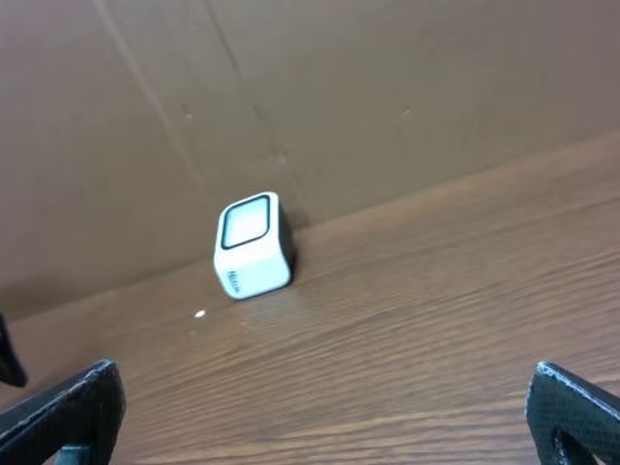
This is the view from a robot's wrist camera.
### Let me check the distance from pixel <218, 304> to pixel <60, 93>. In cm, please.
~39.4cm

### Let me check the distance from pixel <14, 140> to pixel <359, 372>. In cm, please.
~65.8cm

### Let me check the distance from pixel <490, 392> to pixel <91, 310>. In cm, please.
~67.8cm

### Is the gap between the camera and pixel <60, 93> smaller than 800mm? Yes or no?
Yes.

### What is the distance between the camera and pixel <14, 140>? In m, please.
It's 0.673m away.

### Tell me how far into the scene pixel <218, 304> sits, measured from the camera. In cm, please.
That's 56.1cm.

